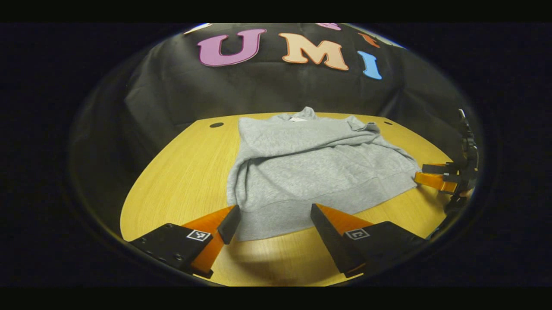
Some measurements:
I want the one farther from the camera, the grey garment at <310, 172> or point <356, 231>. It would be the grey garment at <310, 172>.
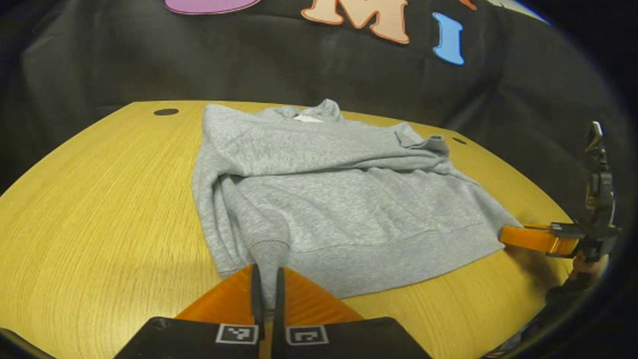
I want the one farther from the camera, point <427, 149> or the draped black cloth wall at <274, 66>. It would be the draped black cloth wall at <274, 66>.
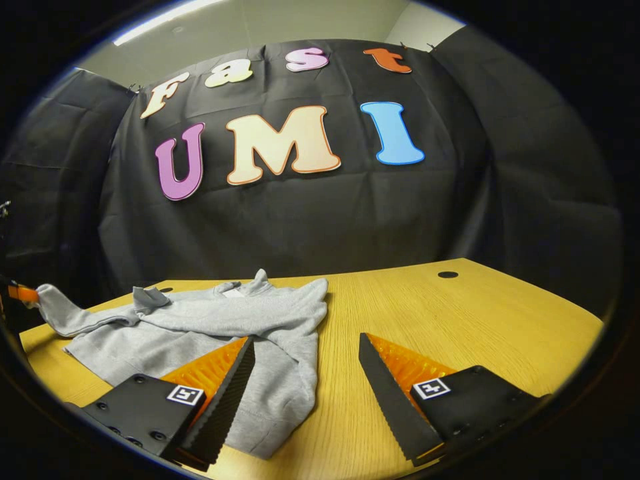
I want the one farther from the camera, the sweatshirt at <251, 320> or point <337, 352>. It would be the sweatshirt at <251, 320>.
